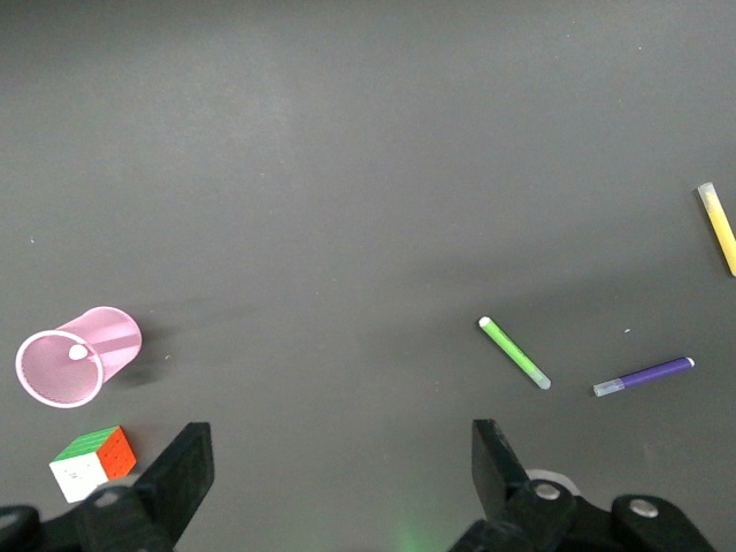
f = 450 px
Camera-wise, the spot at column 476, row 472 or the pink cup, which is closer?

the spot at column 476, row 472

Report the depth value at the spot at column 470, row 340. Use inches.

about 22.7 inches

Do you see a colour cube anywhere? True or false?

true

From the camera, how far is the spot at column 621, row 345 (inches)?

about 22.9 inches

